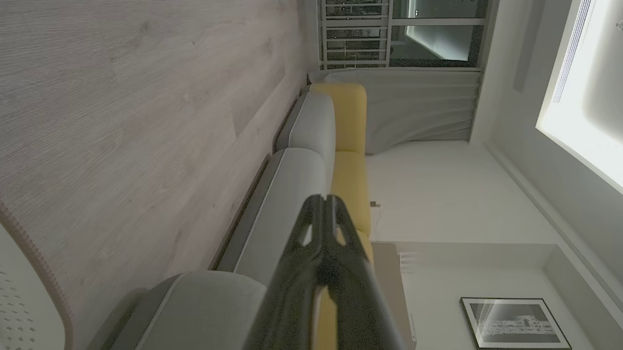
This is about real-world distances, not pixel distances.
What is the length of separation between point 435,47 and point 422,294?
281.8 centimetres

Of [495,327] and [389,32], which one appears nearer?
[495,327]

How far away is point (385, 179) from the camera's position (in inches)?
127.10

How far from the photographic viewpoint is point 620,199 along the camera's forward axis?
2138 mm

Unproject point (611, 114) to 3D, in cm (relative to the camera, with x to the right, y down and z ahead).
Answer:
(245.8, -49.5, 235.9)

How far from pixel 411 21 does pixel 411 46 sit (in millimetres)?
279

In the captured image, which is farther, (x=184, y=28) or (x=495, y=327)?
(x=495, y=327)

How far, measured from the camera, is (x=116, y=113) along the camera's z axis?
0.696 metres

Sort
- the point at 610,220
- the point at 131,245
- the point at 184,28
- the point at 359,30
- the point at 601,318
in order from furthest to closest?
the point at 359,30 > the point at 610,220 > the point at 601,318 > the point at 184,28 > the point at 131,245

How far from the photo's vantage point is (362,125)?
3.022 m

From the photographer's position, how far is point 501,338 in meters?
2.057

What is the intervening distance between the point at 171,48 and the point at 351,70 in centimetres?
290.2

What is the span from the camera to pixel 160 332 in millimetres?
613

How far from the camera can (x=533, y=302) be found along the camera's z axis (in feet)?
7.463

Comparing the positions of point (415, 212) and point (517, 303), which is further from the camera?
point (415, 212)

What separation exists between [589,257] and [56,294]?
122.01 inches

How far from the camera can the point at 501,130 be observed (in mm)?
3663

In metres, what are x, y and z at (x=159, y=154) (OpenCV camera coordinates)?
(-0.398, -0.054, 0.854)

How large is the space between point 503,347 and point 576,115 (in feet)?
7.145

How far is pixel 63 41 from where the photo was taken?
557 mm

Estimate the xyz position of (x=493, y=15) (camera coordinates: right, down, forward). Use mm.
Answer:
(2002, -1763, 3277)

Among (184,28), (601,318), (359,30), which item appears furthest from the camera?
(359,30)

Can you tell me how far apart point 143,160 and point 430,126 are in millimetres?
3549
